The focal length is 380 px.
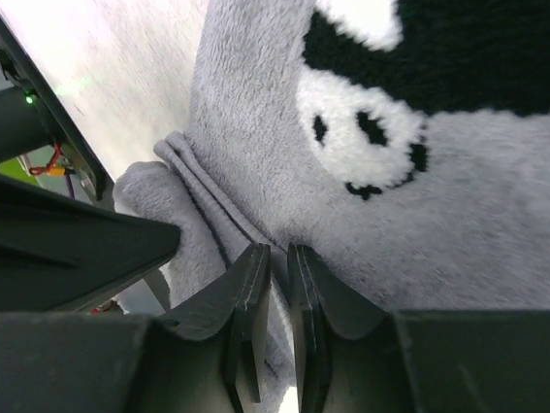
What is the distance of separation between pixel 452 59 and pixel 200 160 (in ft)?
0.378

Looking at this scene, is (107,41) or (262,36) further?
(107,41)

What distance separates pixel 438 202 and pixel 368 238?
0.029 meters

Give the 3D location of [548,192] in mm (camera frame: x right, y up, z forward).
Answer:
(56, 3, 76)

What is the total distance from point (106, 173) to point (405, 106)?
1.084 feet

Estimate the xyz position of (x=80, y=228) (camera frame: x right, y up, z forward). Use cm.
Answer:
(-7.1, -0.8, 14.0)

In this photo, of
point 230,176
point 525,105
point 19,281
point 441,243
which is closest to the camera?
point 525,105

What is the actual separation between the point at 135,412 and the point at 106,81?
0.245 metres

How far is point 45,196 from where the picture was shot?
0.138 m

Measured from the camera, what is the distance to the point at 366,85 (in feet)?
0.307

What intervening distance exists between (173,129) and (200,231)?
0.211 ft

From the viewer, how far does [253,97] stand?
0.413 ft

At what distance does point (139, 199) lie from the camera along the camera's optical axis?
159 mm

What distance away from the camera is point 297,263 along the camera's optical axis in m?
0.117

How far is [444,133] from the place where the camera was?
0.085 meters

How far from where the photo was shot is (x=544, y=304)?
88mm

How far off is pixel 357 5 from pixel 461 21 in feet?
0.079

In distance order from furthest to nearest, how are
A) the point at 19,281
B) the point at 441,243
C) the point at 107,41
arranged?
the point at 107,41, the point at 19,281, the point at 441,243

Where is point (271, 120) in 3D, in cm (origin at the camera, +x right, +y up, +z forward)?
(-0.1, 2.8, 12.6)

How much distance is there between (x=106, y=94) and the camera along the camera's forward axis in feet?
0.816

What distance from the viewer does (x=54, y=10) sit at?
0.799ft

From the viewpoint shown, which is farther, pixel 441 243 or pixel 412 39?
pixel 441 243
